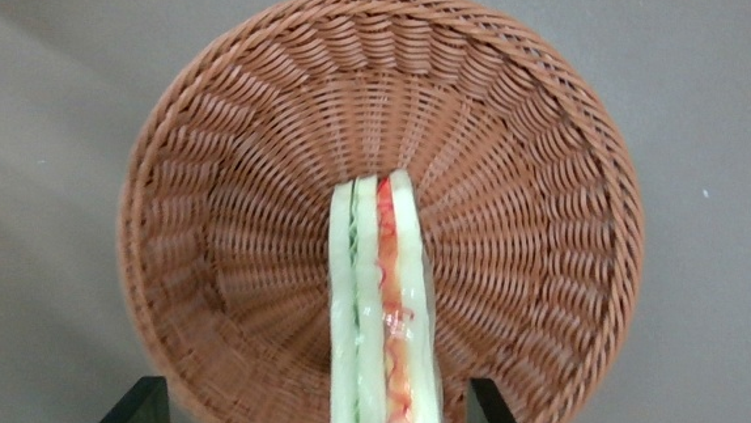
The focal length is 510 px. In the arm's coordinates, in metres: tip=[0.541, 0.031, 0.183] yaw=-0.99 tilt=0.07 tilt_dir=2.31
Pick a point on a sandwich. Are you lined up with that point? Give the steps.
Sandwich: at (382, 314)
Going straight down, the gripper lands at: (348, 290)
Error right in the image ≈ 0.018 m
Error up in the image ≈ -0.009 m
Image right, in the arm's axes = (cos(yaw), sin(yaw)) = (cos(-0.99), sin(-0.99)) = (0.549, -0.836)
Image up, in the arm's axes = (-sin(yaw), cos(yaw)) = (0.836, 0.549)
Move = error right * image right + error up * image up = 0.018 * (0.549, -0.836) + (-0.009) * (0.836, 0.549) = (0.002, -0.020) m
New position = tip + move = (0.541, 0.031) + (0.002, -0.020) = (0.543, 0.011) m
Length of the move = sqrt(0.002^2 + (-0.020)^2) = 0.02010 m
Lined up (within 0.02 m)? 0.02010 >= 0.02, so no
